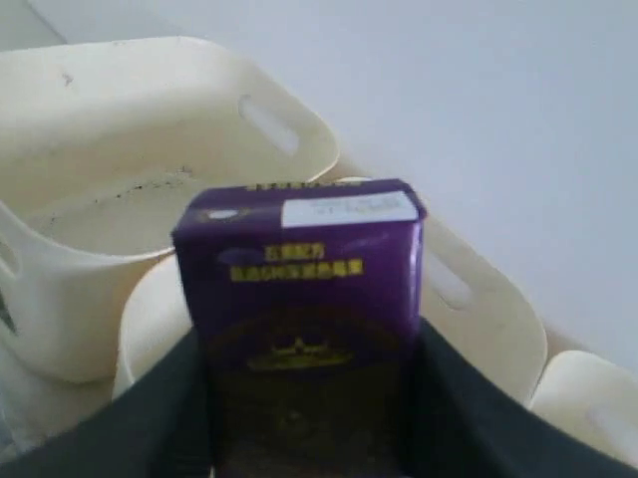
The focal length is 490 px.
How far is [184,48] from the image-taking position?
0.41 m

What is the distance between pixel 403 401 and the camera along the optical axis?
0.325 ft

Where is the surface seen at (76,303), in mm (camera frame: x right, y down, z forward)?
(-122, 44, 251)

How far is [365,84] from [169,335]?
0.774 ft

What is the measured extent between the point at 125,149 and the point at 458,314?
0.30 m

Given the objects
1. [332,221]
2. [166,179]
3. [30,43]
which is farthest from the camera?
[30,43]

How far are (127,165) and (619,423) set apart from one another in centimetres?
42.9

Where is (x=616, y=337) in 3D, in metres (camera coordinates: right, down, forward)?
(0.194, 0.078, 0.322)

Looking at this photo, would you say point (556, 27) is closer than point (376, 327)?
No

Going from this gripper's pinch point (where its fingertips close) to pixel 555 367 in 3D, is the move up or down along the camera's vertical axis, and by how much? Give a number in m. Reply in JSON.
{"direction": "down", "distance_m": 0.059}

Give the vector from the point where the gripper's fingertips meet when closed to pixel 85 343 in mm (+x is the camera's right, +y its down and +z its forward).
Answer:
(-131, 39, 160)

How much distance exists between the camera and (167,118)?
428 millimetres

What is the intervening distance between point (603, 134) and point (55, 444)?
30.7 cm

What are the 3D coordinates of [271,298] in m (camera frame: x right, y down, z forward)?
(-0.008, 0.014, 0.088)

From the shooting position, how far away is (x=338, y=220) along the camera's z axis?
0.279 feet

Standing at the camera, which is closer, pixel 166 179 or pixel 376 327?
pixel 376 327

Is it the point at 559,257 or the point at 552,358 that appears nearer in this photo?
the point at 552,358

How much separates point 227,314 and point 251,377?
1.4cm

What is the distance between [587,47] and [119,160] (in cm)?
35.8

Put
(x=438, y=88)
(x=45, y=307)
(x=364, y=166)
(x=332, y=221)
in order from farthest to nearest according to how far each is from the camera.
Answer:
1. (x=364, y=166)
2. (x=438, y=88)
3. (x=45, y=307)
4. (x=332, y=221)

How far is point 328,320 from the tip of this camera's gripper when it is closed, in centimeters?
3.3

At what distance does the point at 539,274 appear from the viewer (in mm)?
340

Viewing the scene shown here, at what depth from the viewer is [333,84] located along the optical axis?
38.9cm

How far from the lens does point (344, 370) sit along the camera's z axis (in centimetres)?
9.1

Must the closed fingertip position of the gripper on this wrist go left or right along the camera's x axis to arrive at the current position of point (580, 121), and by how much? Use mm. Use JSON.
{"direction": "right", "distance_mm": 155}

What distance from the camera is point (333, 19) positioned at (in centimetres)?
36.9

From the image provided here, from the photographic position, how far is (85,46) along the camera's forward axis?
1.158 feet
